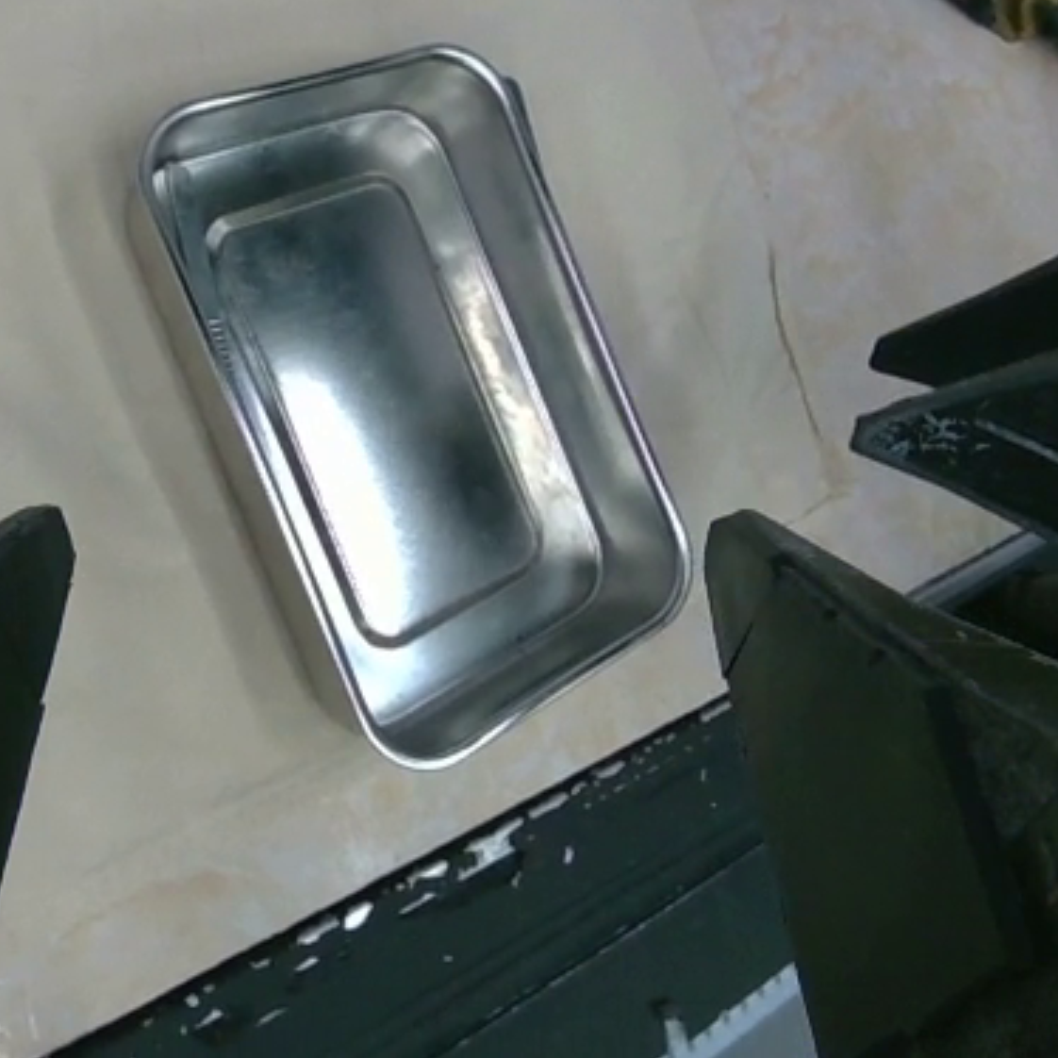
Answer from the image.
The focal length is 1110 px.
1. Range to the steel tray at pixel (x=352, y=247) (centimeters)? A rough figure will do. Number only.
44
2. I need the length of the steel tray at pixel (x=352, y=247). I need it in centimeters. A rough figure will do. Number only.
24
